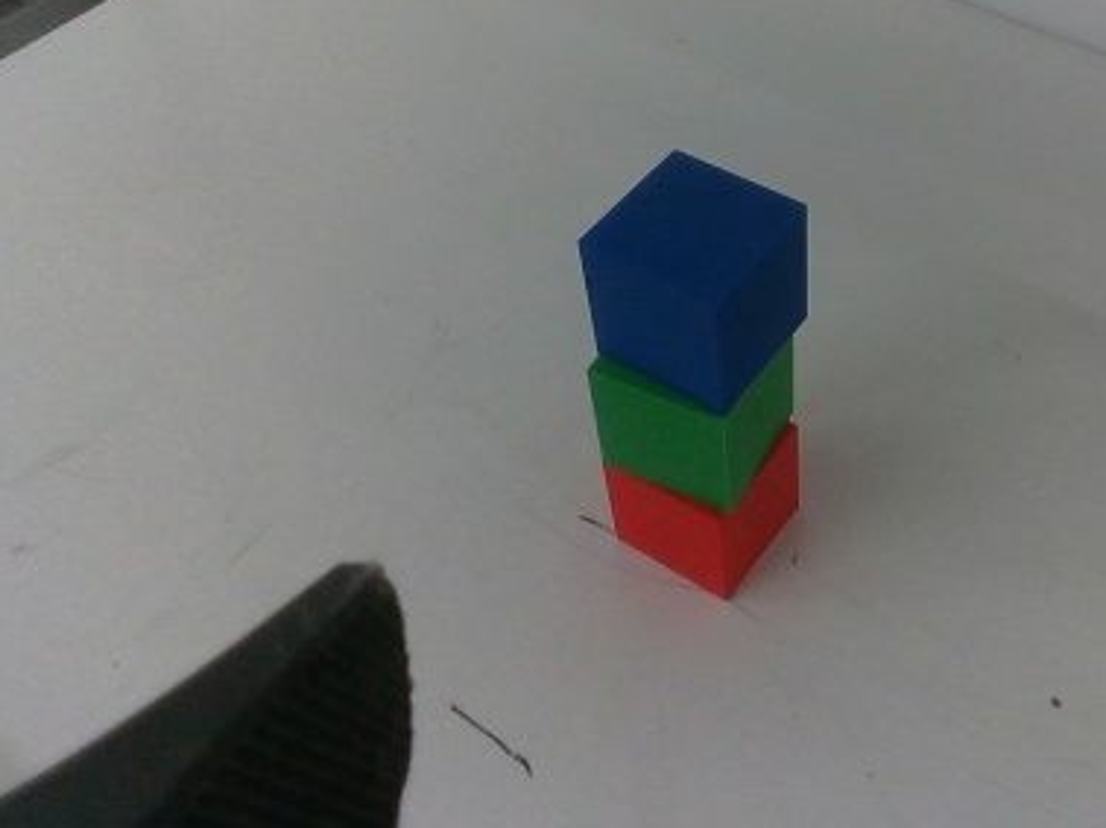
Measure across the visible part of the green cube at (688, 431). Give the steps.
Real size ≈ 6.4 cm
Edges: (600, 440), (786, 423)
Apparent size = √((786 - 600)² + (440 - 423)²) = 187 px
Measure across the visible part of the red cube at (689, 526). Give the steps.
Real size ≈ 6.9 cm
Edges: (621, 543), (800, 500)
Apparent size = √((800 - 621)² + (543 - 500)²) = 184 px
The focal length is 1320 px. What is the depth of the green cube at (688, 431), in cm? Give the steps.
Depth = focal length · real size / apparent size = 1320 · 6.4 / 187 = 45.2 cm
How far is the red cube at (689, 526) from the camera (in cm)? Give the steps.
Depth = focal length · real size / apparent size = 1320 · 6.9 / 184 = 49.5 cm
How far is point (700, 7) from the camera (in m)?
0.71
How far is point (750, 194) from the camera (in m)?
0.40
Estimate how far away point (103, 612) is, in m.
0.49
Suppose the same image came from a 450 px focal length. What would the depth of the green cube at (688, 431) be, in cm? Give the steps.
Depth = focal length · real size / apparent size = 450 · 6.4 / 187 = 15.4 cm
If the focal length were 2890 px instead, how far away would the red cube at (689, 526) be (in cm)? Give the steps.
Depth = focal length · real size / apparent size = 2890 · 6.9 / 184 = 108.4 cm
